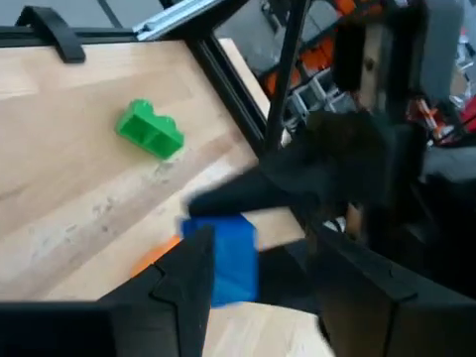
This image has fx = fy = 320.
to point at the blue brick seen at (225, 257) how must the gripper move in left right and up down
1 centimeter left, 1 centimeter down
